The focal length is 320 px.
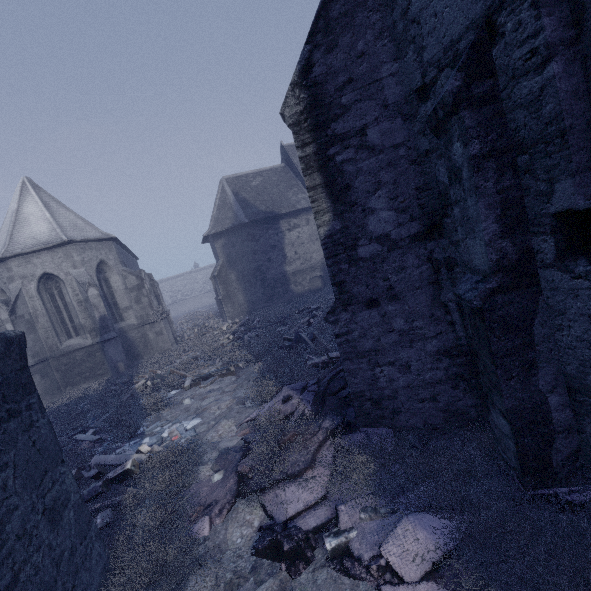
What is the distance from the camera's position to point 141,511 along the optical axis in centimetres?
467

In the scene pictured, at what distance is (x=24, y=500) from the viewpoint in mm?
2867

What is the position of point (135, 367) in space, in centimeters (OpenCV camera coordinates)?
(-831, 374, 1652)

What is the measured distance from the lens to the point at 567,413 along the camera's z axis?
3100 mm

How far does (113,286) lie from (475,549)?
65.2 ft

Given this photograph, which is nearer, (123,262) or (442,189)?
(442,189)

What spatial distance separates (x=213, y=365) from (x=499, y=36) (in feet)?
40.4

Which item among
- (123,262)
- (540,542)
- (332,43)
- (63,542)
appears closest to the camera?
(540,542)

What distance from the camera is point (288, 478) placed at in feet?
14.2

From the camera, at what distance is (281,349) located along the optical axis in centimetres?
1145

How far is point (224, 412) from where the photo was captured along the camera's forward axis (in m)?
7.98

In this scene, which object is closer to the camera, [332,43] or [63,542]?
[63,542]

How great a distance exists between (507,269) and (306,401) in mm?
4351

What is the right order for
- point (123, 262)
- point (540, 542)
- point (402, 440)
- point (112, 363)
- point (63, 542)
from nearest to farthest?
point (540, 542), point (63, 542), point (402, 440), point (112, 363), point (123, 262)

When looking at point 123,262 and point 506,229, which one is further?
point 123,262

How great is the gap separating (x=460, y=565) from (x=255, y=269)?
23132 millimetres

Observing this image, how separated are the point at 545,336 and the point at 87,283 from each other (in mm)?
17832

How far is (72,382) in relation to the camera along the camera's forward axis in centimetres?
1610

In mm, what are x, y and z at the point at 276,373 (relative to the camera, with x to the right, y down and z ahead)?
(-537, 2188, 8953)

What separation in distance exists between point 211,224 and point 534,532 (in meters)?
25.8

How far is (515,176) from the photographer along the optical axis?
112 inches

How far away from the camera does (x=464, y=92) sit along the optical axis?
2777mm

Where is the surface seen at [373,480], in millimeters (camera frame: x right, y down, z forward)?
(891, 2120, 3668)
